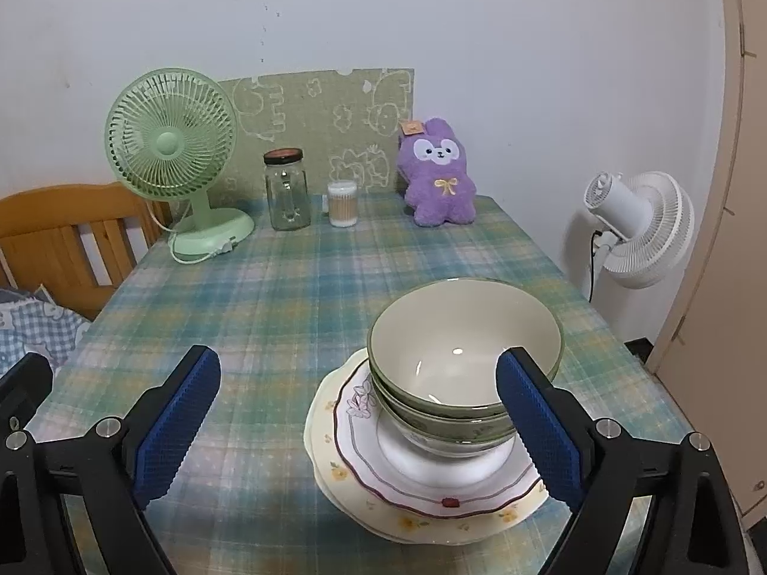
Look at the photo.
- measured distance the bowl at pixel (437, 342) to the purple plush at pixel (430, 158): 46.8 centimeters
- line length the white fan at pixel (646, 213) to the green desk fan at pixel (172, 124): 92.5 centimeters
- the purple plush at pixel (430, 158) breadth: 11.5 centimeters
